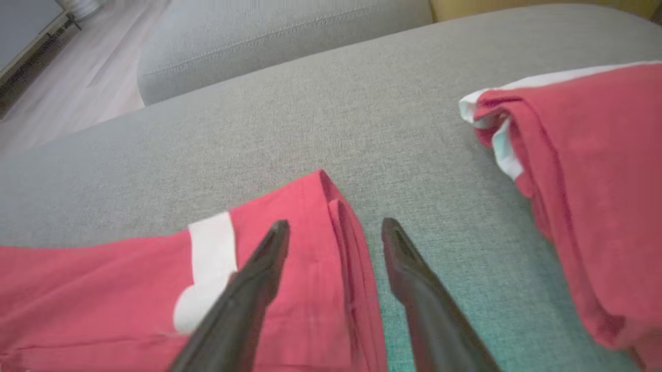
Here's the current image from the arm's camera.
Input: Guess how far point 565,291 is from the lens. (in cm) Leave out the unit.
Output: 11.2
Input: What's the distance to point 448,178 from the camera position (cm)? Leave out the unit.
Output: 15.0
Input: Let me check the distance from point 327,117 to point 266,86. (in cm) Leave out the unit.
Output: 9.7
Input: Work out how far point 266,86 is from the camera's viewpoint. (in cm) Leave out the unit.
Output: 25.4
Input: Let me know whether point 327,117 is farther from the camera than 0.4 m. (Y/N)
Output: N.
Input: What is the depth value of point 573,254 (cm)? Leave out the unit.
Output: 9.4
